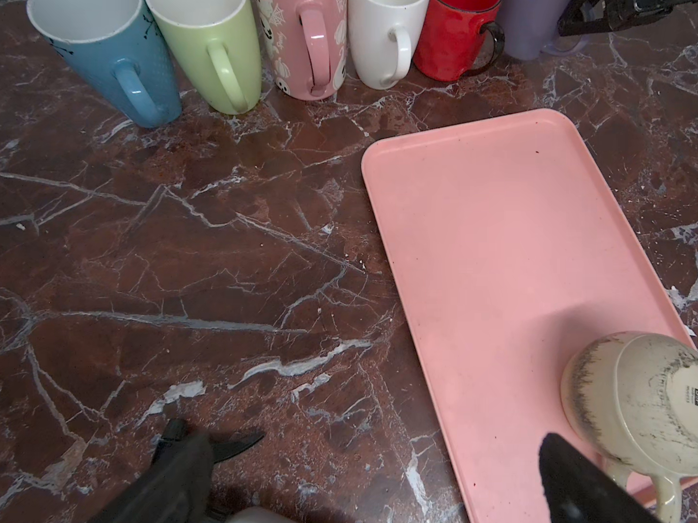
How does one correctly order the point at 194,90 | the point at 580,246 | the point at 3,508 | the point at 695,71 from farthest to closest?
the point at 695,71 > the point at 194,90 > the point at 580,246 > the point at 3,508

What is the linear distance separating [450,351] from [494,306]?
64 mm

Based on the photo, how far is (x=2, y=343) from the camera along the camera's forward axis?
0.977 feet

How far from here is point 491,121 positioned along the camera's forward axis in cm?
37.3

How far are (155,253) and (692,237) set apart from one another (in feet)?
1.913

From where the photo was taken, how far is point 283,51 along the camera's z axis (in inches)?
13.17

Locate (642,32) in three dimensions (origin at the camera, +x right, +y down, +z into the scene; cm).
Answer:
(44.0, -32.1, 45.2)

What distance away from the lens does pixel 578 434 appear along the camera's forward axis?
25.8cm

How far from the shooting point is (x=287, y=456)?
0.886 feet

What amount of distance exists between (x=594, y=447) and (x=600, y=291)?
0.492 ft

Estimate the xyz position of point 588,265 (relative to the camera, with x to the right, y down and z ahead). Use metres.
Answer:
(0.258, 0.004, 0.326)

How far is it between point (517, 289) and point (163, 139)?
0.400 m

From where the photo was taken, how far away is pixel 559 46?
0.436 metres

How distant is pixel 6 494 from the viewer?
26.2cm

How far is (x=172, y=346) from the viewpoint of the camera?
0.298 meters

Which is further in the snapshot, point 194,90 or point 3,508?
point 194,90

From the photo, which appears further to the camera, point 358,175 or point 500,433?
point 358,175

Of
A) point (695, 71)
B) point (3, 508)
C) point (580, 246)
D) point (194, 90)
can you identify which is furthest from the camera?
point (695, 71)

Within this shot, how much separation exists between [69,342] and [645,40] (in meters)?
0.784

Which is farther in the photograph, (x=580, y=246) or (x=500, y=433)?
(x=580, y=246)

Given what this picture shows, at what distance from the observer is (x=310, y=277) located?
1.050 feet

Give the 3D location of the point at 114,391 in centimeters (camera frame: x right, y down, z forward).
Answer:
(-19.1, 10.1, 28.6)

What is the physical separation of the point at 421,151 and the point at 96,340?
1.167 feet
